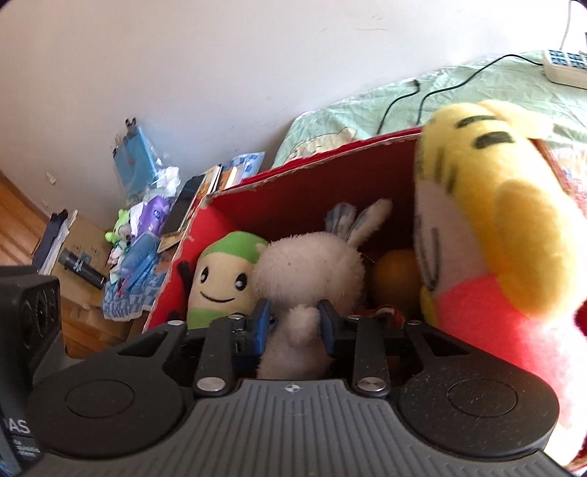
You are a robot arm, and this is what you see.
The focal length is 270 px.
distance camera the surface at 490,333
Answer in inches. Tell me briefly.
The depth of the surface at 490,333 is 2.9 inches.
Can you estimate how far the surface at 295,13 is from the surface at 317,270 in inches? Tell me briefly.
The straight-line distance between the surface at 317,270 and the surface at 295,13 is 20.3 inches.
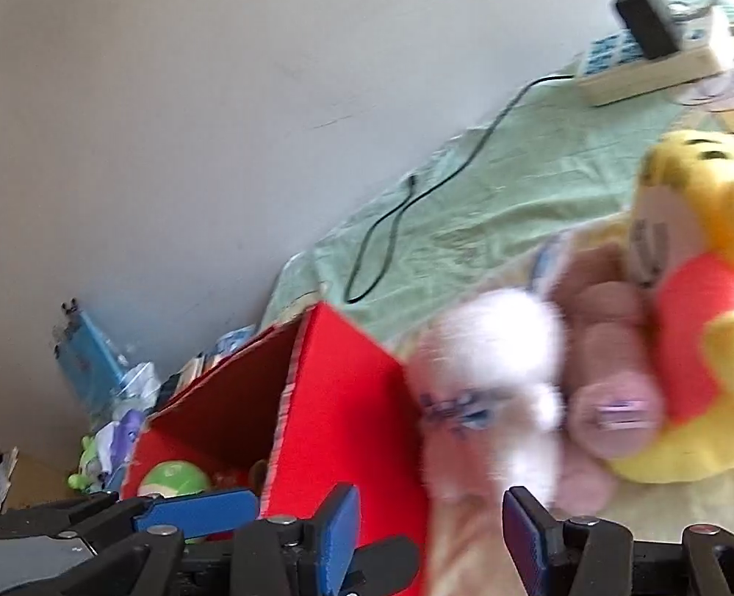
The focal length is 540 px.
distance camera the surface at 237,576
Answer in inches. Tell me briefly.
The depth of the surface at 237,576 is 2.9 inches.
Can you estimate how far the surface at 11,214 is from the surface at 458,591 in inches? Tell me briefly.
The straight-line distance between the surface at 458,591 and the surface at 11,214 is 39.6 inches.
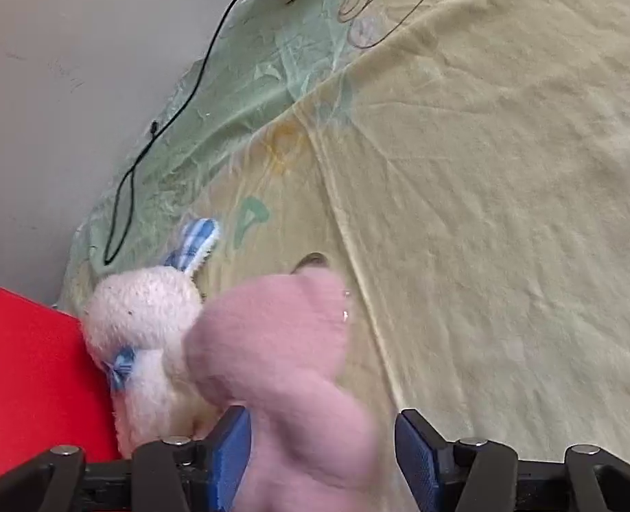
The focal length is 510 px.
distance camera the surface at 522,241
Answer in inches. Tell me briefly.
The depth of the surface at 522,241 is 6.5 inches.
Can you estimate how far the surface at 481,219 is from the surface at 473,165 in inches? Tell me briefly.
The straight-line distance between the surface at 473,165 and the surface at 481,219 is 1.0 inches.
